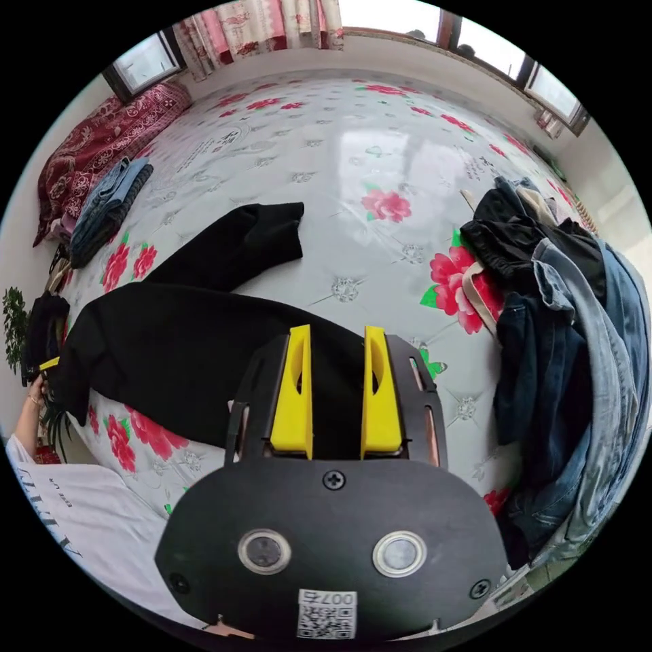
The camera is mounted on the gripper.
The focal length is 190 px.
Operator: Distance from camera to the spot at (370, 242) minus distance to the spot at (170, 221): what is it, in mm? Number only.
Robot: -43
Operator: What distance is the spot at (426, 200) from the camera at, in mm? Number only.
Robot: 298
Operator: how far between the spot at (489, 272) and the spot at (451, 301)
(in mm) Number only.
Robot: 117
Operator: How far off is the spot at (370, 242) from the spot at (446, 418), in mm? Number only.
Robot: 301
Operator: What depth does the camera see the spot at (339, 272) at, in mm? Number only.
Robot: 277
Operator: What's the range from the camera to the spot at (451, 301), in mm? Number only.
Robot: 264
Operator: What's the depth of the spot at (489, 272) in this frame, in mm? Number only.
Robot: 263
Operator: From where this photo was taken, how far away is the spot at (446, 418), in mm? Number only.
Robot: 238
